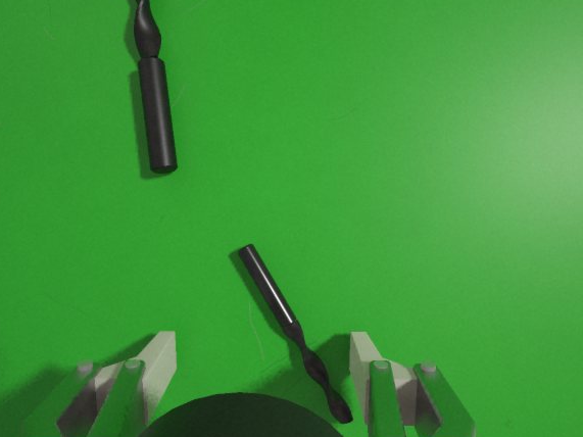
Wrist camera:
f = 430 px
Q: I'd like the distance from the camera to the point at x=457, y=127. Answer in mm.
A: 179
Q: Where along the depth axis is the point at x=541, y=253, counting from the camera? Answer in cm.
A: 18
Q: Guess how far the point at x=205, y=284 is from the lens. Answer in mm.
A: 176
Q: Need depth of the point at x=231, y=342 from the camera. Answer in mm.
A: 175
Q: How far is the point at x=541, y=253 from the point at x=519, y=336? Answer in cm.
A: 3
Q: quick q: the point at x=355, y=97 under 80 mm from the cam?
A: no
